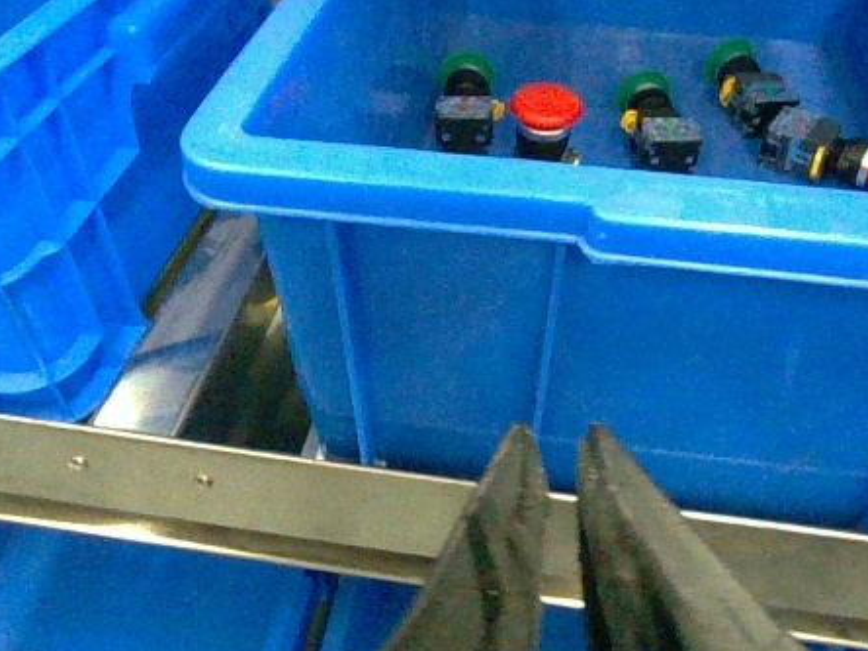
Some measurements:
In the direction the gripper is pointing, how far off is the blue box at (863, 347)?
The approach-axis offset between the TCP and the blue box at (863, 347) is 11.7cm.
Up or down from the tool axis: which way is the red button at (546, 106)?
To aim directly at the red button at (546, 106), the end effector must shift, in its own frame, down.
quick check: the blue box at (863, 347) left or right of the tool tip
The lateral correction needed for the blue box at (863, 347) is to the right.
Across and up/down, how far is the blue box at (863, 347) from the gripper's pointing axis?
To line the gripper up with the blue box at (863, 347) in its own frame, it should move 10.8cm right and 6.8cm down.
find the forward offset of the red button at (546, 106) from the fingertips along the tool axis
The axial distance from the jaws to the red button at (546, 106) is 38.5cm.
